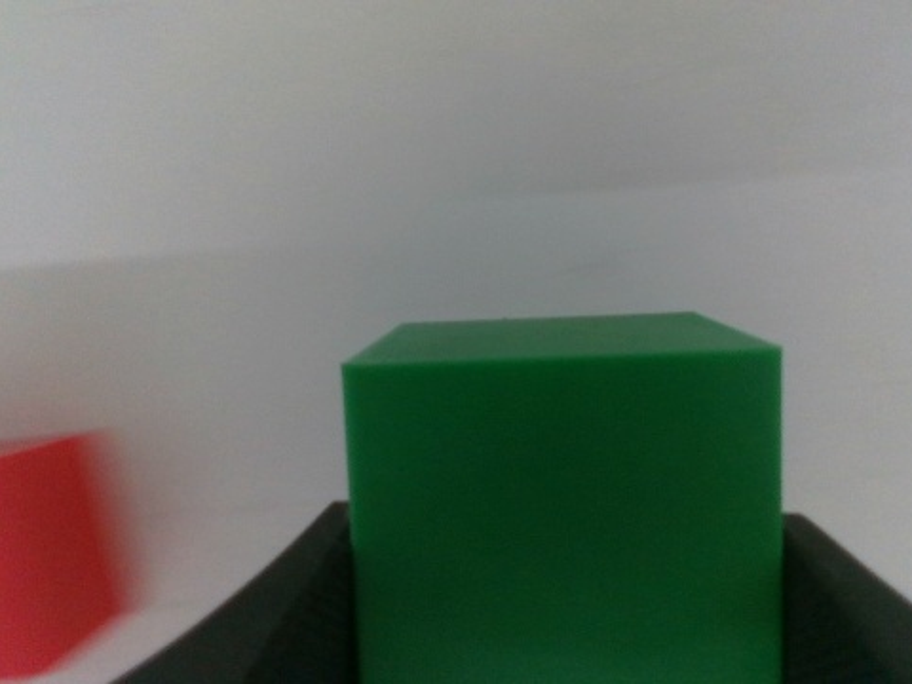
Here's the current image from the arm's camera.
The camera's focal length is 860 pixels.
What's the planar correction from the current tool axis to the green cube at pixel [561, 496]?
Left by 0.0 cm, up by 1.0 cm
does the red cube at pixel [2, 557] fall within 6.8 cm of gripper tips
No
